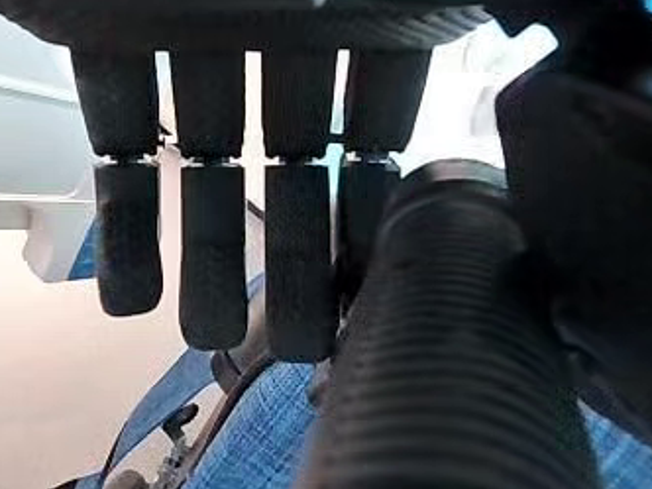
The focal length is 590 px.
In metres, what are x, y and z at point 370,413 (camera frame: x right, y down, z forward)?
(0.004, 0.015, 0.053)

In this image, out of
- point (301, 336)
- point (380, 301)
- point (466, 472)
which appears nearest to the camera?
point (466, 472)

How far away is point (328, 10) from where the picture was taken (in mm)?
73

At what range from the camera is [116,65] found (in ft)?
0.33

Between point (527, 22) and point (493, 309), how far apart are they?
3.0cm

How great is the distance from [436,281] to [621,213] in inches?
0.78

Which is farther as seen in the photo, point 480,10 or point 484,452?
point 480,10

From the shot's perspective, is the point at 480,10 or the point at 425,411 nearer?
the point at 425,411

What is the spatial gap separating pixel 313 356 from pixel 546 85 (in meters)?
0.07

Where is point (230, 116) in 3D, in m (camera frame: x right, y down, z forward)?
(-0.018, -0.024, 0.111)

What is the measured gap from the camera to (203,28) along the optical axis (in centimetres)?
7.7

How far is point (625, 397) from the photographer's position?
74mm

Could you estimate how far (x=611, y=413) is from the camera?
79mm

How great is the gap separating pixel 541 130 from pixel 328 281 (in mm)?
60

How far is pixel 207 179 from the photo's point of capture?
0.12 m

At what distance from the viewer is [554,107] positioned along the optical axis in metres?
0.06

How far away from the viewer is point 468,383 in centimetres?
5.5
